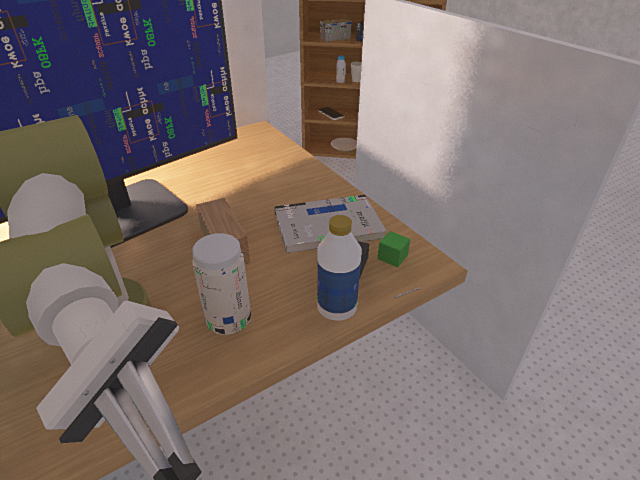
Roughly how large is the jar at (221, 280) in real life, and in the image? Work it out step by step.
Real size ~ 14.6 cm
Endpoints: (212, 234), (232, 333)
Apparent size = sqrt((232 - 212)**2 + (333 - 234)**2) = 101 px
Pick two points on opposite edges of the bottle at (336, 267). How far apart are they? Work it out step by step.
Real size ~ 5.8 cm
Endpoints: (317, 267), (359, 267)
Apparent size = 359 - 317 = 42 px
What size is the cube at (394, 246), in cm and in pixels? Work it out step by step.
Real size ~ 5.1 cm
Endpoints: (388, 262), (399, 234)
Apparent size = sqrt((399 - 388)**2 + (262 - 234)**2) = 30 px
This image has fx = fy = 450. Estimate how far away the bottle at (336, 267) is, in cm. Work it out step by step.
Distance = focal length * real size / apparent size = 450 * 5.8 / 42 = 62.1 cm
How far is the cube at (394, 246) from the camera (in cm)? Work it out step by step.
Distance = focal length * real size / apparent size = 450 * 5.1 / 30 = 76.5 cm
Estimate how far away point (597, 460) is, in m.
1.18
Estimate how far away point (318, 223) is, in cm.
83.5
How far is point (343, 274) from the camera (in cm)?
61.4
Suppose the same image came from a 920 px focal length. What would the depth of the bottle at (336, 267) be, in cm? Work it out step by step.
Distance = focal length * real size / apparent size = 920 * 5.8 / 42 = 127.0 cm
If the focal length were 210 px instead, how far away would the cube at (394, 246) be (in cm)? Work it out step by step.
Distance = focal length * real size / apparent size = 210 * 5.1 / 30 = 35.7 cm
